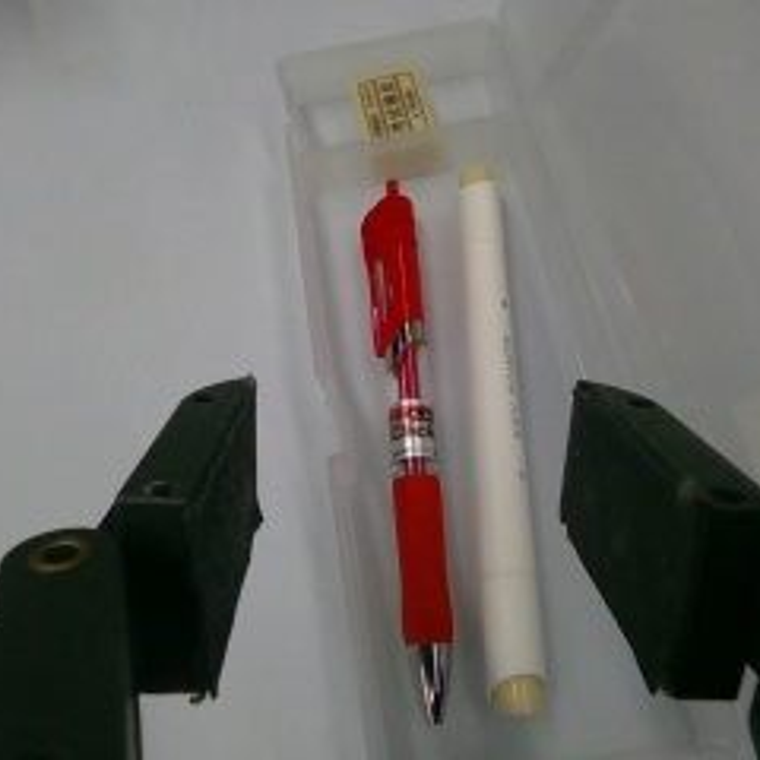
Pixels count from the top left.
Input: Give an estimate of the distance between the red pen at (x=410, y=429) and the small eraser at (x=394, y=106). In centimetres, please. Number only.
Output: 10.9
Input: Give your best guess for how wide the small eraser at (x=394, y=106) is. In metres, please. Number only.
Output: 0.022
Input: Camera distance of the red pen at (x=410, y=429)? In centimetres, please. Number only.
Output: 17.0
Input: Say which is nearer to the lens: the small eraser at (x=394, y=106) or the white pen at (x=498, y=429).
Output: white pen
